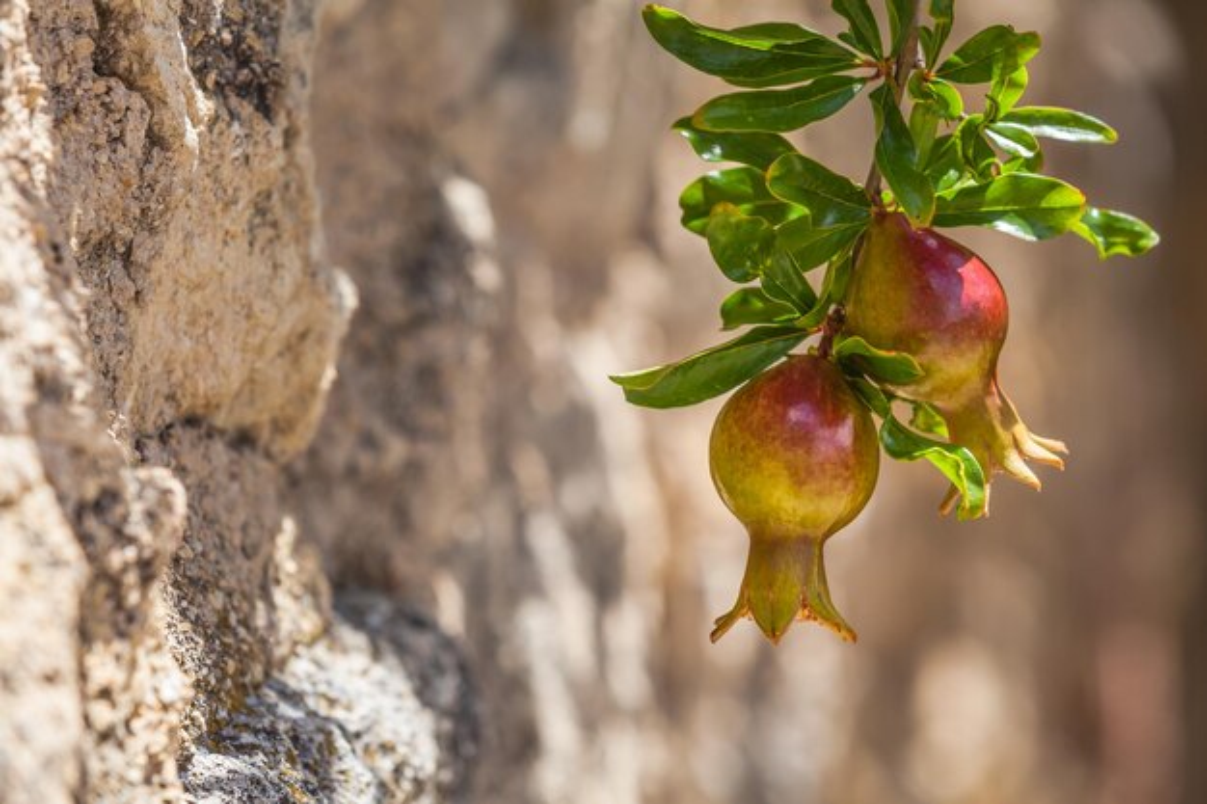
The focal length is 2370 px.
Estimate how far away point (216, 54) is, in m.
0.61
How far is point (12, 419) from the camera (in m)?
0.48
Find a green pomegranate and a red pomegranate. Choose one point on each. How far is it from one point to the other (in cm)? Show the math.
Green pomegranate: pixel (945, 340), depth ≈ 54.2 cm
Red pomegranate: pixel (791, 486), depth ≈ 54.0 cm
Difference across the image ≈ 4.9 cm
Depth difference = 54.2 - 54.0 = 0.2 cm
Straight-line distance = sqrt(difference across the image^2 + depth difference^2) = sqrt(4.9^2 + 0.2^2) = 4.9 cm
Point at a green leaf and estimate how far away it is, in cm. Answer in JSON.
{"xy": [710, 369], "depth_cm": 56.0}
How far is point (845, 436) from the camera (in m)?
0.54
